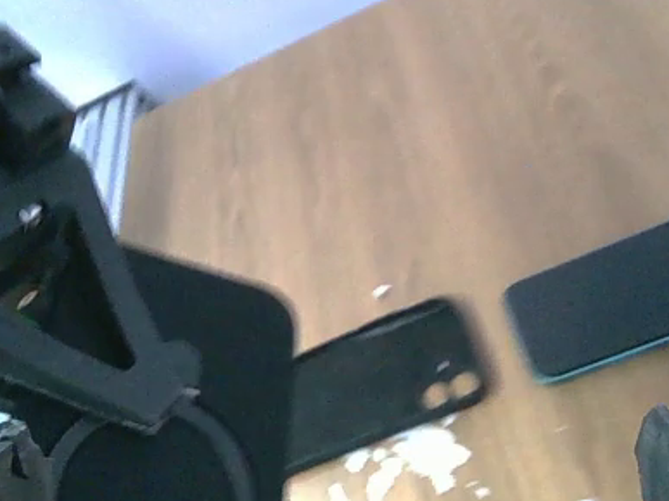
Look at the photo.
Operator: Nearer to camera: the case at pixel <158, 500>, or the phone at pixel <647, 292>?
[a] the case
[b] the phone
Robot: [a]
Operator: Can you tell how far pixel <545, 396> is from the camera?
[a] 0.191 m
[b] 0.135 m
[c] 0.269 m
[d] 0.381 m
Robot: [d]
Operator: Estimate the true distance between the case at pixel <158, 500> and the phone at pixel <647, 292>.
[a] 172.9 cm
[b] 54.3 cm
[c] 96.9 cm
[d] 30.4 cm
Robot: [d]
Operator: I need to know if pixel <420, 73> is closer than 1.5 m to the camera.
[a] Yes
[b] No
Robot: [a]
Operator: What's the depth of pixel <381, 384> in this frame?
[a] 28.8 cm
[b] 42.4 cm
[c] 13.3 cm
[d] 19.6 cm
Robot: [b]
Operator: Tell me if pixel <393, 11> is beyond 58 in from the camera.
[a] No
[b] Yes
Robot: [a]
